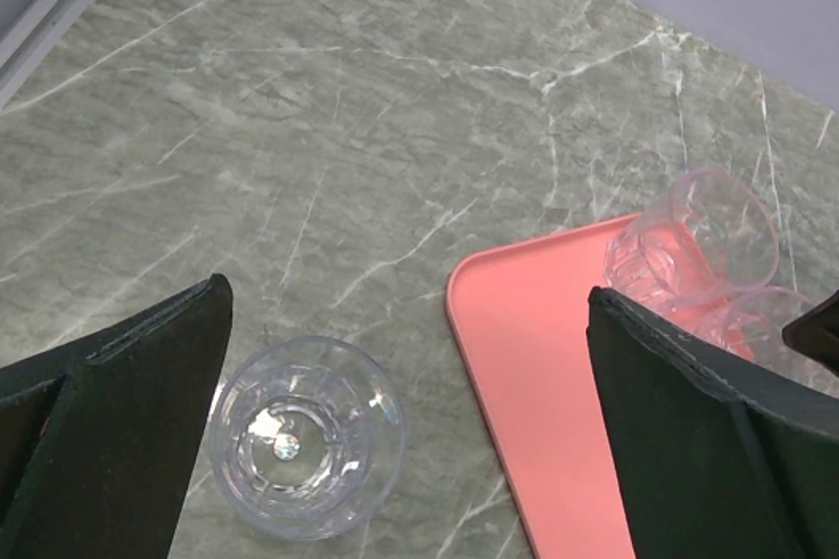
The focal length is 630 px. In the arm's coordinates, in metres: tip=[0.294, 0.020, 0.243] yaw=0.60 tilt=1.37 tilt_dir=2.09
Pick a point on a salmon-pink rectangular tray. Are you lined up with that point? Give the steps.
Salmon-pink rectangular tray: at (518, 298)
Going straight down, the gripper lands at: (280, 433)
Offset right in the picture: about 0.147 m
Offset up in the picture: about 0.097 m
Picture right, in the arm's axes = (cos(yaw), sin(yaw)) = (cos(0.60), sin(0.60)) = (0.825, 0.565)
Picture up, in the arm's axes = (-sin(yaw), cos(yaw)) = (-0.565, 0.825)
Move = offset right * picture right + offset up * picture up = 0.147 * (0.825, 0.565) + 0.097 * (-0.565, 0.825) = (0.066, 0.163) m
Target = tip + move = (0.294, 0.020) + (0.066, 0.163) = (0.360, 0.183) m
Distance to move = sqrt(0.066^2 + 0.163^2) = 0.176 m
Lined up (within 0.02 m)? 0.176 >= 0.02, so no
